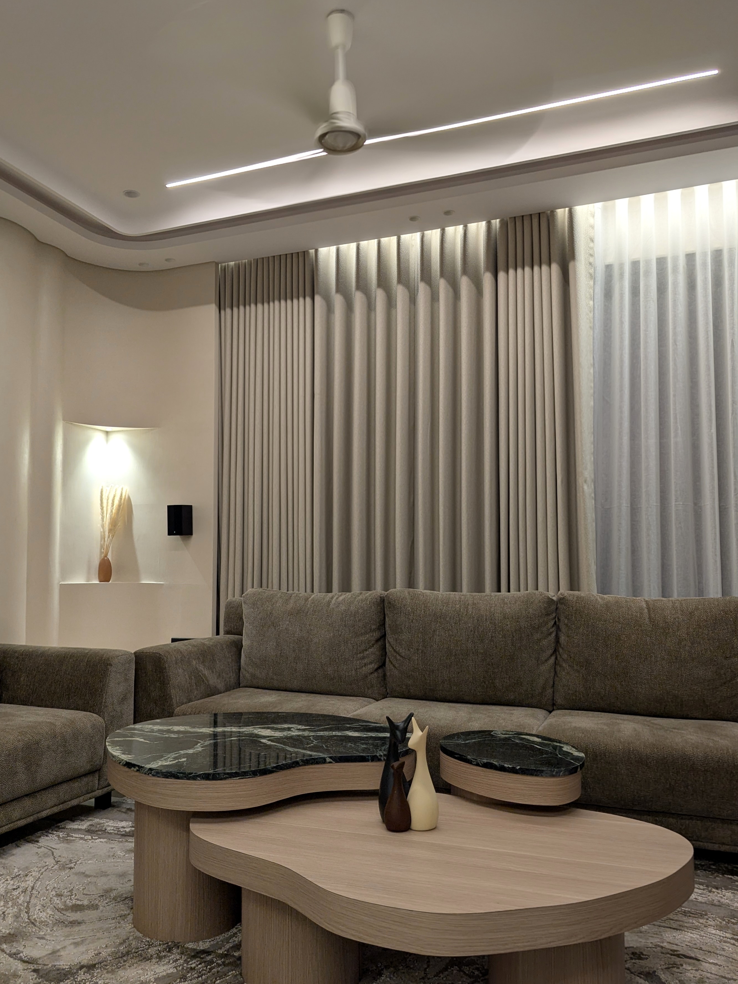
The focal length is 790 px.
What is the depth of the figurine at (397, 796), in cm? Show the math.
Edges: (392, 764), (399, 832)
Real size ≈ 17.4 cm
Size in the image = √((399 - 392)² + (832 - 764)²) = 68 px
Distance = focal length × real size / size in the image = 790 × 17.4 / 68 = 202.1 cm
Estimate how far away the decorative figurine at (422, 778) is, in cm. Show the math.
Edges: (412, 717), (425, 830)
Real size ≈ 28.9 cm
Size in the image = √((425 - 412)² + (830 - 717)²) = 114 px
Distance = focal length × real size / size in the image = 790 × 28.9 / 114 = 200.3 cm
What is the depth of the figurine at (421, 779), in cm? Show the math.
Edges: (413, 718), (425, 830)
Real size ≈ 28.7 cm
Size in the image = √((425 - 413)² + (830 - 718)²) = 113 px
Distance = focal length × real size / size in the image = 790 × 28.7 / 113 = 200.6 cm
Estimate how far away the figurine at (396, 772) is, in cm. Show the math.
Edges: (409, 713), (399, 832)
Real size ≈ 31.1 cm
Size in the image = √((409 - 399)² + (832 - 713)²) = 119 px
Distance = focal length × real size / size in the image = 790 × 31.1 / 119 = 206.5 cm
